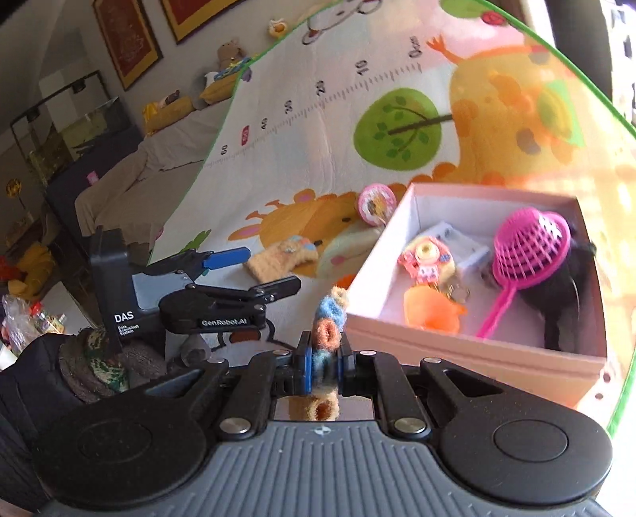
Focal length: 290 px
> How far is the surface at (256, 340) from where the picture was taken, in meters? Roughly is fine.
About 0.31 meters.
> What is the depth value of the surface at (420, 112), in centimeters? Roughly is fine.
About 39 centimeters.
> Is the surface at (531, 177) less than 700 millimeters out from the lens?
Yes.
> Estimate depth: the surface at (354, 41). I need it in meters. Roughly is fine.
About 0.44 meters.
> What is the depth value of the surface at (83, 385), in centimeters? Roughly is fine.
About 21 centimeters.
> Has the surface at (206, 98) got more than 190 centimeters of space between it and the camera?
No.
